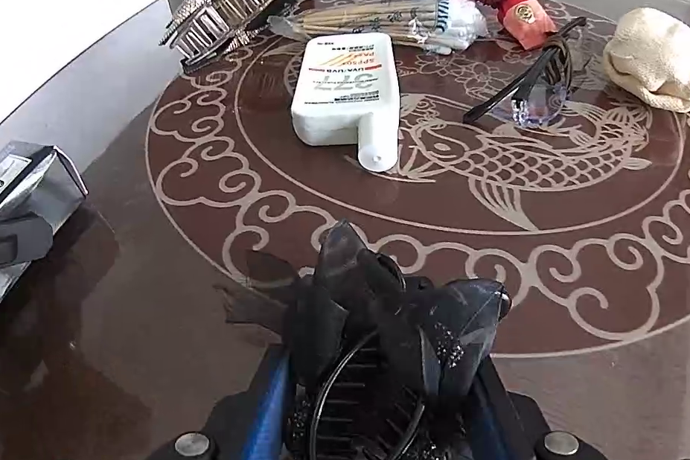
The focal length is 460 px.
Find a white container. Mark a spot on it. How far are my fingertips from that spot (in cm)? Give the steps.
Where the fingertips would meet: pixel (377, 366), depth ≈ 12.9 cm
White container: pixel (346, 92), depth ≈ 21.4 cm
Ahead = object depth - fingertip depth = 21.4 - 12.9 = 8.5 cm
Right of the fingertips ≈ -1.4 cm
Down from the fingertips ≈ -10.8 cm
Total distance = √(ahead² + right² + down²) = √(8.5² + (-1.4)² + (-10.8)²) = 13.8 cm
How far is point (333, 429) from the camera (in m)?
0.106
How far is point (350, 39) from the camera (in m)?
0.248
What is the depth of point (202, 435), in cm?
7.8
